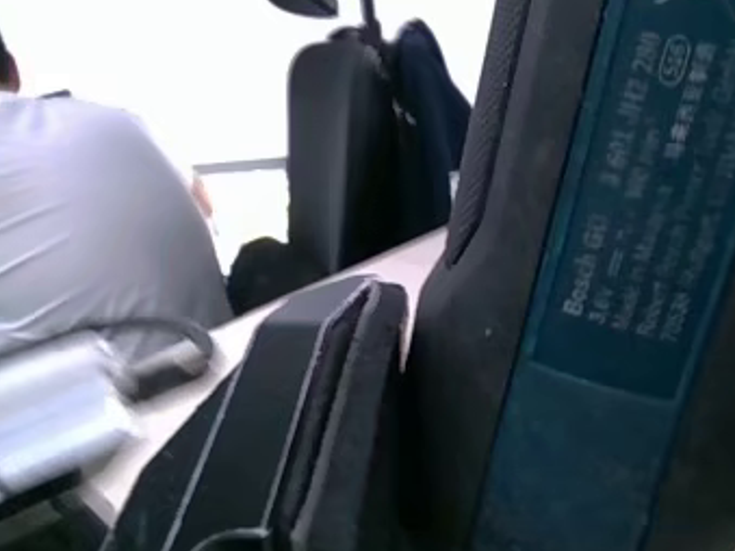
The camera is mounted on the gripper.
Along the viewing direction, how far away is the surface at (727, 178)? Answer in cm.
6.1 centimeters
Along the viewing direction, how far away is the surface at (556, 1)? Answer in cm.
6.3 centimeters
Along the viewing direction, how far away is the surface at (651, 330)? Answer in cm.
6.6 centimeters
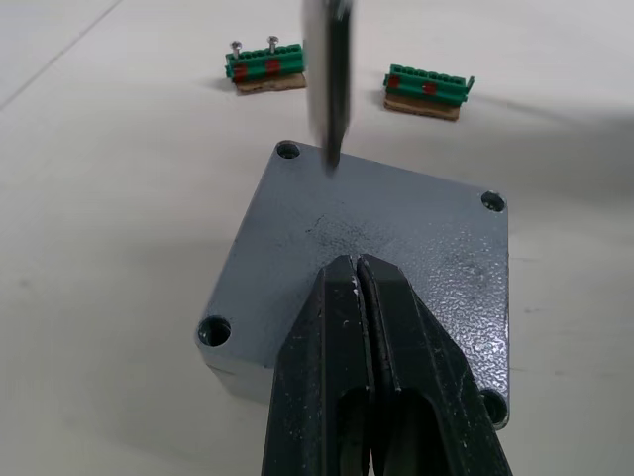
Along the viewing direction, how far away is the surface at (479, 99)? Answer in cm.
23.1 centimeters
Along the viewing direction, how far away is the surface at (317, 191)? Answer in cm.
12.1 centimeters
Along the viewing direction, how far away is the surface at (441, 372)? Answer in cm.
6.1 centimeters
